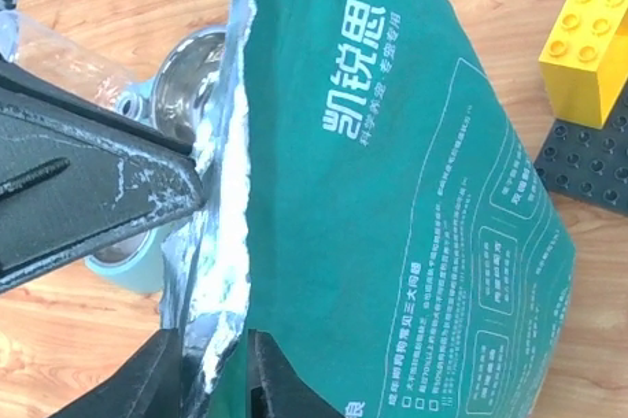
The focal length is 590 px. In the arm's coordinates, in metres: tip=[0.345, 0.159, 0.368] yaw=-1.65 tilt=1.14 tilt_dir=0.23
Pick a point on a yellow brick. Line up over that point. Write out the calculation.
Yellow brick: pixel (597, 40)
Going straight down, the gripper lands at: (489, 362)
Error right in the picture ≈ 0.091 m
Error up in the picture ≈ 0.175 m
Picture right, in the arm's axes = (cos(yaw), sin(yaw)) = (cos(-1.65), sin(-1.65)) = (-0.079, -0.997)
Picture up, in the arm's axes = (-sin(yaw), cos(yaw)) = (0.997, -0.079)
Move = error right · picture right + error up · picture up = 0.091 · (-0.079, -0.997) + 0.175 · (0.997, -0.079) = (0.167, -0.105) m
New position = tip + move = (0.345, 0.159) + (0.167, -0.105) = (0.512, 0.054) m
Length of the move = √(0.167² + (-0.105)²) = 0.197 m
Lined up to begin with (within 0.02 m)? 0.197 ≥ 0.02, so no
